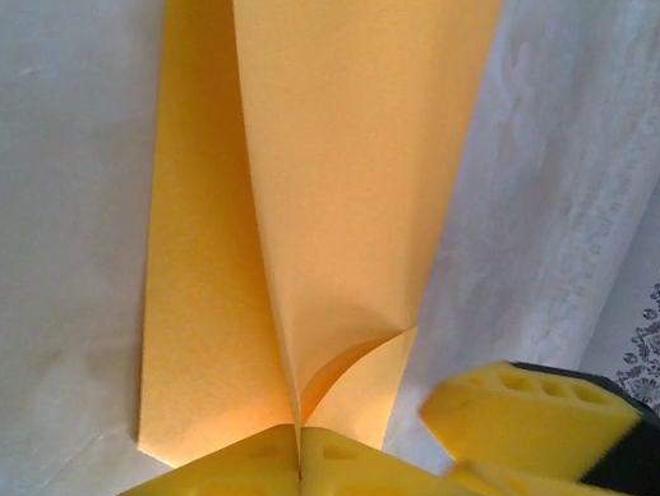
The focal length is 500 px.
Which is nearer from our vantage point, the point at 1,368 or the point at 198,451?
the point at 1,368

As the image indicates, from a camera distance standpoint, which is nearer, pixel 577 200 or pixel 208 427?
pixel 208 427

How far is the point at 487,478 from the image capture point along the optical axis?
113 millimetres

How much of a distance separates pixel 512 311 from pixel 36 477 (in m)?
0.236

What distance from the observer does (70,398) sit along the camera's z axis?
70 millimetres

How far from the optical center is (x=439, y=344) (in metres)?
0.191

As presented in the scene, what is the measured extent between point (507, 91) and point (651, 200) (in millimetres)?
608

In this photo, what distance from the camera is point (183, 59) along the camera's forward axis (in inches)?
2.70

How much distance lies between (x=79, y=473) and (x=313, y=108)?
0.073m

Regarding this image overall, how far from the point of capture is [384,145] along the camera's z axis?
11.5cm

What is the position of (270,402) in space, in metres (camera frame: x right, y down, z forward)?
(-0.013, 0.034, 0.108)

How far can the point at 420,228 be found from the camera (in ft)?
0.469

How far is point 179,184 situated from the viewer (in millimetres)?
74

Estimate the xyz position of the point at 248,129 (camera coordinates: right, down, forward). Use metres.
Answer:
(-0.013, -0.019, 0.081)

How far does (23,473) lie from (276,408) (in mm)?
54

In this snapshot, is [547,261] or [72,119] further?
[547,261]

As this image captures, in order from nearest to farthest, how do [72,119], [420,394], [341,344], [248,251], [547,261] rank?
[72,119] < [248,251] < [341,344] < [420,394] < [547,261]

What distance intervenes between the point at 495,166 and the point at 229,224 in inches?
4.72

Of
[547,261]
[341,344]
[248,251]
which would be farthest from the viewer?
[547,261]

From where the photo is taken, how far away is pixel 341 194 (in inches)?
4.24

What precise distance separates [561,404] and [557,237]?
0.154 metres

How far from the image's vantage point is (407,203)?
0.132m

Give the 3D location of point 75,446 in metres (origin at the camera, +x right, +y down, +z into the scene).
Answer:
(-0.039, 0.031, 0.074)
